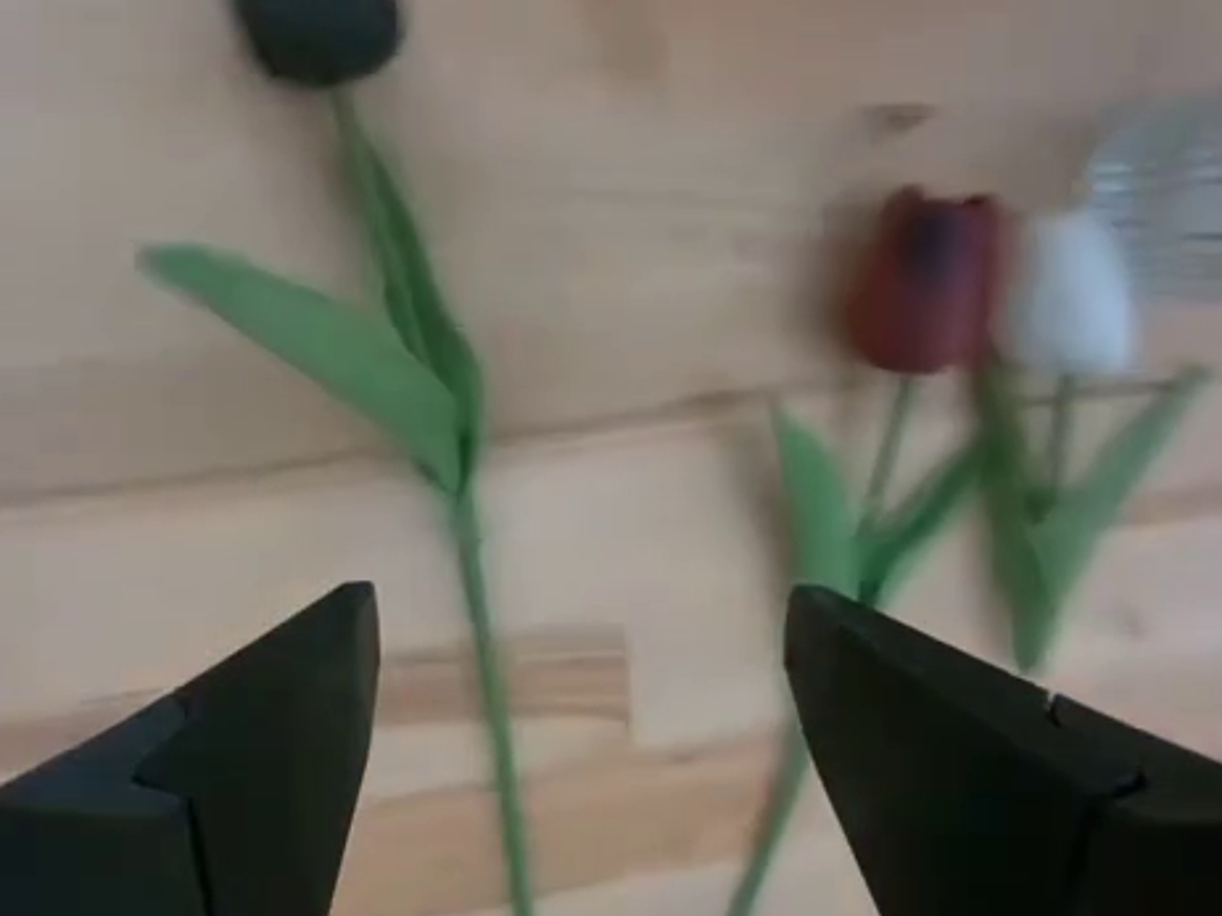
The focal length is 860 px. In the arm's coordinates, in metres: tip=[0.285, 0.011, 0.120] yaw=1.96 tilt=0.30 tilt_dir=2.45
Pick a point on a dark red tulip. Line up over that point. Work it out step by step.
Dark red tulip: pixel (919, 304)
Going straight down, the gripper lands at: (429, 454)
Error right in the picture ≈ 0.123 m
Error up in the picture ≈ 0.038 m
Picture right, in the arm's axes = (cos(yaw), sin(yaw)) = (cos(1.96), sin(1.96)) = (-0.379, 0.925)
Picture up, in the arm's axes = (-sin(yaw), cos(yaw)) = (-0.925, -0.379)
Move = error right × picture right + error up × picture up = 0.123 × (-0.379, 0.925) + 0.038 × (-0.925, -0.379) = (-0.082, 0.099) m
Target = tip + move = (0.285, 0.011) + (-0.082, 0.099) = (0.203, 0.110) m
Distance to move = √((-0.082)² + 0.099²) = 0.129 m
Lined up to begin with (within 0.02 m)? 0.129 ≥ 0.02, so no
